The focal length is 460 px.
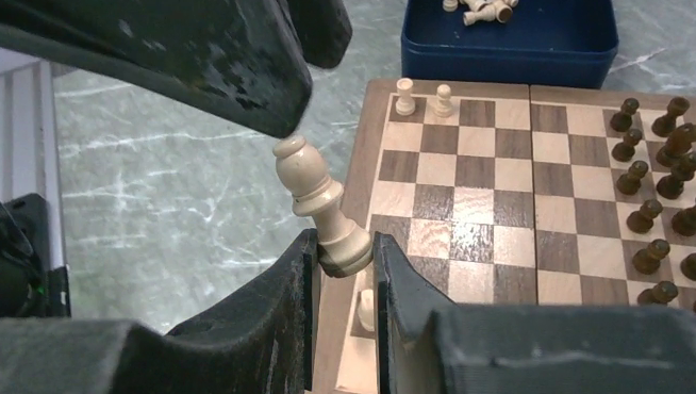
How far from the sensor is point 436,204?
34.5 centimetres

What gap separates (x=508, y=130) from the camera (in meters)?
0.374

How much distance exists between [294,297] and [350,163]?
288 mm

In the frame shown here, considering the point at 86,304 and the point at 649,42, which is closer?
the point at 86,304

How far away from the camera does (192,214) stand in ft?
1.304

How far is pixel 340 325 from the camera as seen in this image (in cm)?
30.5

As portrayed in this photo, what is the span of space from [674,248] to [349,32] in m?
0.306

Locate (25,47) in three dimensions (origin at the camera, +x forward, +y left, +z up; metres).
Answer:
(0.074, 0.051, 0.024)

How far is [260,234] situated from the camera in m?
0.379

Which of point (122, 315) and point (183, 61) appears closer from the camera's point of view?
point (183, 61)

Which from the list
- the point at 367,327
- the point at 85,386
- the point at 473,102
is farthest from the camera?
the point at 473,102

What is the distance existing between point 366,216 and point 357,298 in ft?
0.211

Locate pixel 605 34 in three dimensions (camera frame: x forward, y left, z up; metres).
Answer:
(0.401, -0.232, 0.146)

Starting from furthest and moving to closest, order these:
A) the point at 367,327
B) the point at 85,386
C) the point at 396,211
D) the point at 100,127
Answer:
the point at 100,127
the point at 396,211
the point at 367,327
the point at 85,386

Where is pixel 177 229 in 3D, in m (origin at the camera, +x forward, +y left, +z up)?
(0.391, 0.142, -0.027)

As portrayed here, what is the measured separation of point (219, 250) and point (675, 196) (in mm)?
346

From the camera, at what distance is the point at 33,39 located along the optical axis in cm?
7.3

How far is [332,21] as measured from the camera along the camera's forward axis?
105 millimetres

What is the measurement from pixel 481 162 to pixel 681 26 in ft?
0.966

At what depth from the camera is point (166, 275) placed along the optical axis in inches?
14.53

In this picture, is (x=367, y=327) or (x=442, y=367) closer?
(x=442, y=367)

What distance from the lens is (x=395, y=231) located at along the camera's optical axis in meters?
0.337

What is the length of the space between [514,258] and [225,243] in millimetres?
224
